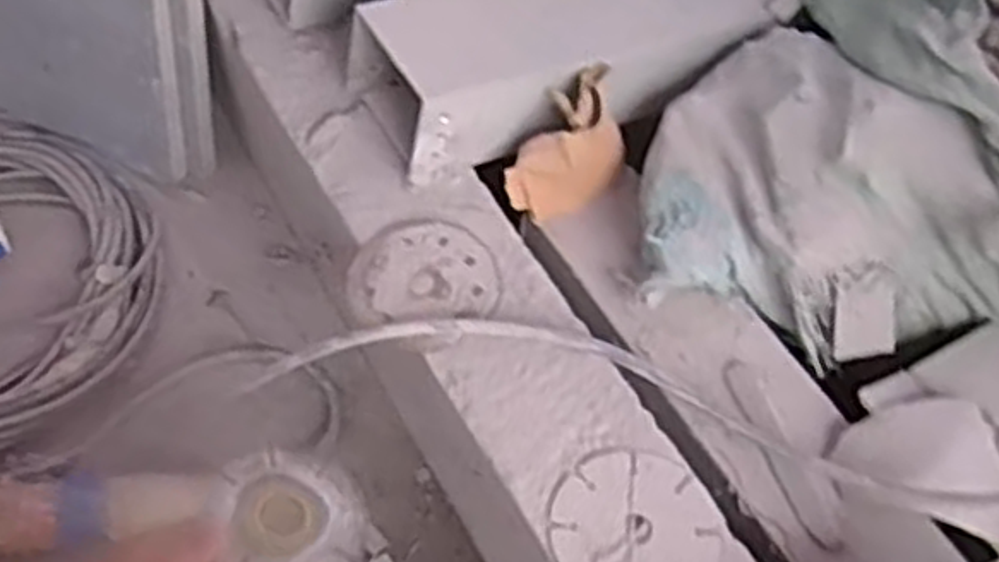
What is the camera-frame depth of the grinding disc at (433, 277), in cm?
76.4
